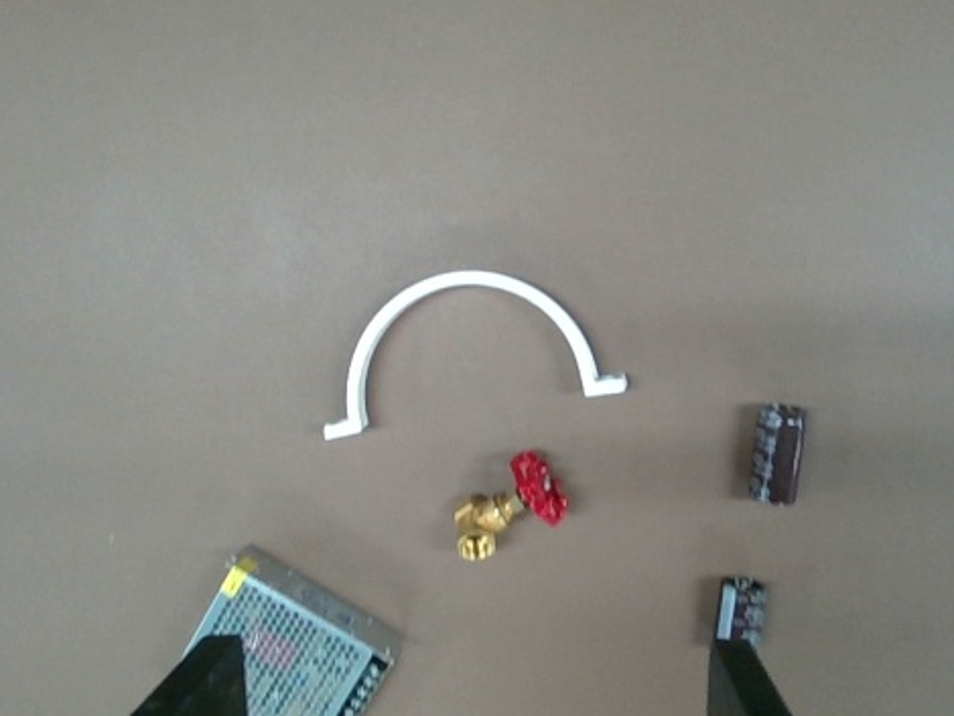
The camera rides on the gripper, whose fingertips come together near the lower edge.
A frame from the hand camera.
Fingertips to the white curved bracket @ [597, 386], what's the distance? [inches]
13.6
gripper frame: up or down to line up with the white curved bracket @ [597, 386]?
up
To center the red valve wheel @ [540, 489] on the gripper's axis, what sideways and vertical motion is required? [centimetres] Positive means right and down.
+1.9, +3.1
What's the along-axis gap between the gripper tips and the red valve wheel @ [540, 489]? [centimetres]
32.6
